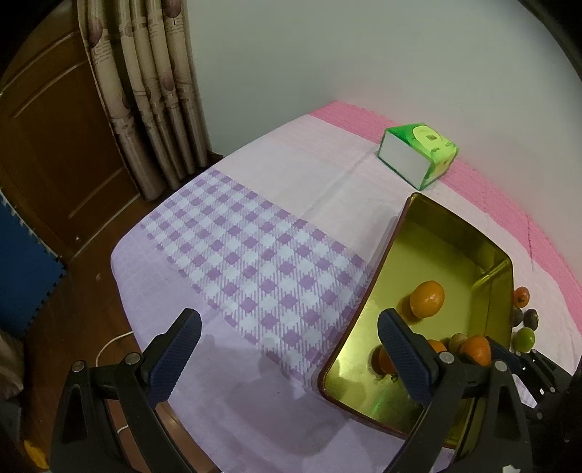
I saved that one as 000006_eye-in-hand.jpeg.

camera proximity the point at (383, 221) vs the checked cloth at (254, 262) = checked cloth at (254, 262)
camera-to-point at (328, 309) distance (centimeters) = 20.0
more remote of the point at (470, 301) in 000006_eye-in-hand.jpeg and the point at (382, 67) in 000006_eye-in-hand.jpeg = point at (382, 67) in 000006_eye-in-hand.jpeg
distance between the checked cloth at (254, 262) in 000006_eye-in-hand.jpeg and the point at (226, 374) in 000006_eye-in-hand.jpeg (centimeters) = 11.3
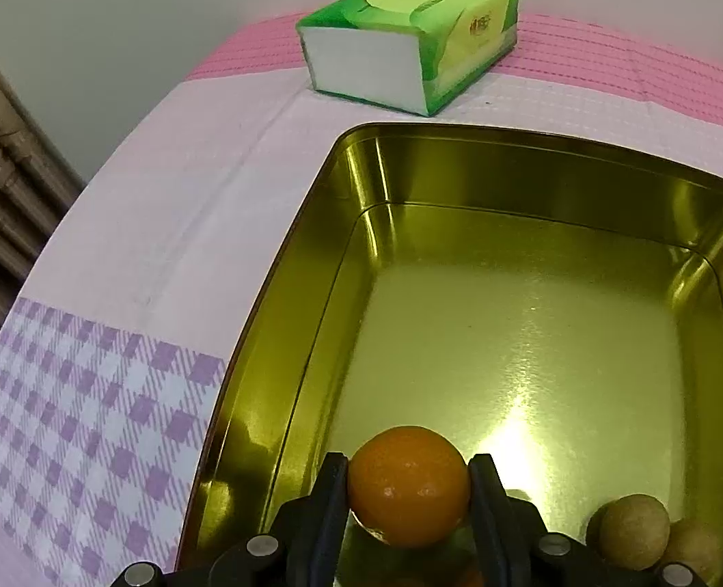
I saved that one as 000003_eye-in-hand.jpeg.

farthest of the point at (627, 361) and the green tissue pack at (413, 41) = green tissue pack at (413, 41)
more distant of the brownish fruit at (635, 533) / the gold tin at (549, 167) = gold tin
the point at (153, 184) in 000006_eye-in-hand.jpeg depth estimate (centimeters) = 86.4
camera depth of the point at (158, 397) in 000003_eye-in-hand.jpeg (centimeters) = 16.7
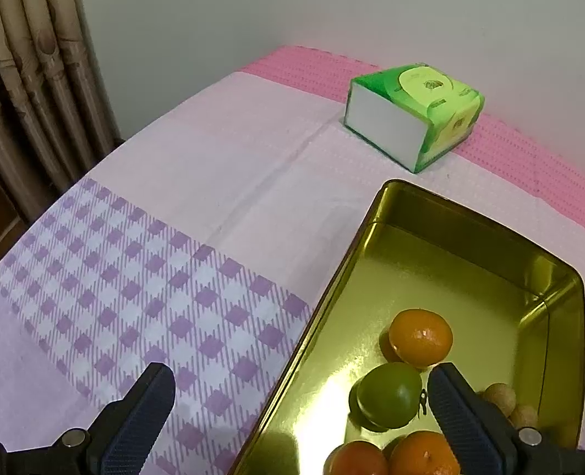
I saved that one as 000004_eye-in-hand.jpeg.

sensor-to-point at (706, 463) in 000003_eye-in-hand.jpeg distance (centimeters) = 10.6
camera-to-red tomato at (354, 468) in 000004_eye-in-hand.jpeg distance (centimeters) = 13.4
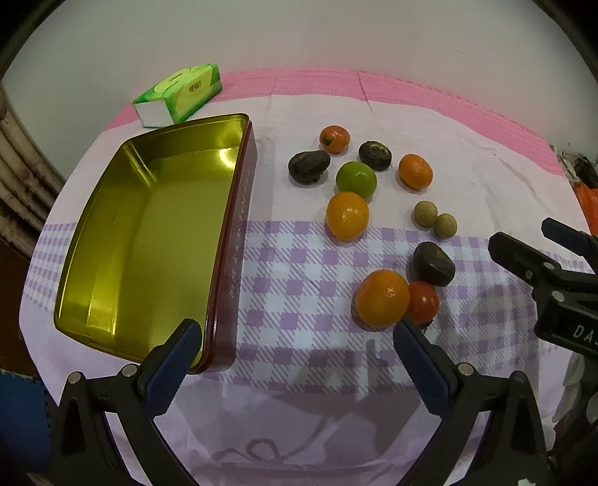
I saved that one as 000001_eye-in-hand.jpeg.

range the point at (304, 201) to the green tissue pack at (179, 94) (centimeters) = 26.6
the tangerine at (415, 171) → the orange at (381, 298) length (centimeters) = 13.9
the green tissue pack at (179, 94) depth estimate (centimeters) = 25.0
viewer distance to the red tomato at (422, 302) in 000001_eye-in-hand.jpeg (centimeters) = 14.3
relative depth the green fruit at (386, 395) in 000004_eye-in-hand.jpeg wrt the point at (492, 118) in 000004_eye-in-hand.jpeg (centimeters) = -25.0
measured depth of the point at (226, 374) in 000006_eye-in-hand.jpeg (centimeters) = 16.4
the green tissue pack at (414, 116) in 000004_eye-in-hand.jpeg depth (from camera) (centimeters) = 27.3
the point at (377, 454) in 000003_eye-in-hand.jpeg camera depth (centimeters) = 9.9
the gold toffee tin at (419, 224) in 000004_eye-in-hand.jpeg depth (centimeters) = 24.2
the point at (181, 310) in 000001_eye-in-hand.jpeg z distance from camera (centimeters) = 16.7
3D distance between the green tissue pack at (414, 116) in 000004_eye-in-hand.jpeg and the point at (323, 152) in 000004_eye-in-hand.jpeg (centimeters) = 9.2
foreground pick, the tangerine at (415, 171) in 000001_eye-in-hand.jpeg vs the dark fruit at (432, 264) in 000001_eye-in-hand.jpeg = dark fruit
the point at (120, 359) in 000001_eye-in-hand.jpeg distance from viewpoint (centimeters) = 14.5
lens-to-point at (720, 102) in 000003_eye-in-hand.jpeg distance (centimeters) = 21.9
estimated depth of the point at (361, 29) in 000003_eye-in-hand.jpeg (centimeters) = 21.0
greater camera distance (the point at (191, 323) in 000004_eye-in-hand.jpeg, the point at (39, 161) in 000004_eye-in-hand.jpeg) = point at (39, 161) in 000004_eye-in-hand.jpeg
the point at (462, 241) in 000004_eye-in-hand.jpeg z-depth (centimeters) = 23.4
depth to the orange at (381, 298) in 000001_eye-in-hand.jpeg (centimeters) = 13.6
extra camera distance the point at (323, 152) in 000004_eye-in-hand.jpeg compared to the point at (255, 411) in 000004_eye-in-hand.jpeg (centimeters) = 14.2
